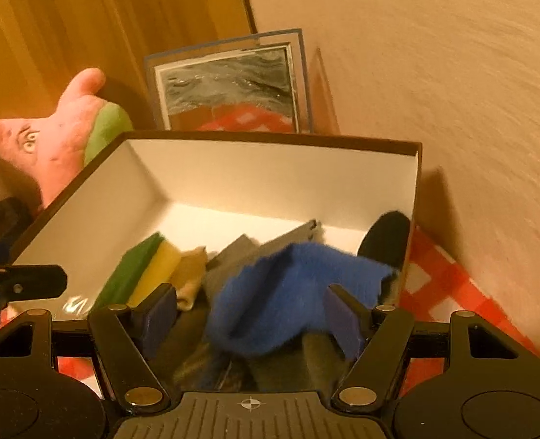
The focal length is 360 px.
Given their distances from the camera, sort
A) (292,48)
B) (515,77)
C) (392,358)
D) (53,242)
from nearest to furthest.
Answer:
(392,358), (515,77), (53,242), (292,48)

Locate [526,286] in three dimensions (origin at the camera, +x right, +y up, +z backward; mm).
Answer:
(209, -56, -241)

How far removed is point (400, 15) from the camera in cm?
25.4

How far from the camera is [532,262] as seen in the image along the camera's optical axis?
0.227 m

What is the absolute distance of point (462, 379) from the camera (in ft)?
0.197

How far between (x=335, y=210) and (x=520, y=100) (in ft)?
0.698

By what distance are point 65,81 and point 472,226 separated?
566 millimetres

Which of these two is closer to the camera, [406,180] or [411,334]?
[411,334]

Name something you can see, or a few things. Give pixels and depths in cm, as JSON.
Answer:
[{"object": "green-and-yellow sponge", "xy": [140, 267], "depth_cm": 30.6}, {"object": "blue cloth", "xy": [290, 285], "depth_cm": 28.4}, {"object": "pink star plush", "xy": [55, 143], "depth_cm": 41.7}]

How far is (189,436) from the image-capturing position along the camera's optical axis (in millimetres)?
49

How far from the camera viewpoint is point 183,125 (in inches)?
18.46

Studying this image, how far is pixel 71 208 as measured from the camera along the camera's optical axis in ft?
1.173

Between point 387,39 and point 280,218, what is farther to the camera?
point 280,218

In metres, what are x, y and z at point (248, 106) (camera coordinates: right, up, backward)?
(-0.025, 0.138, -0.434)

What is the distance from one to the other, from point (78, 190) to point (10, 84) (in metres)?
0.259

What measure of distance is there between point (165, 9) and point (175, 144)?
0.836ft

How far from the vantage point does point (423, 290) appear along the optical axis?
310 millimetres

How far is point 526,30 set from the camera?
0.508ft
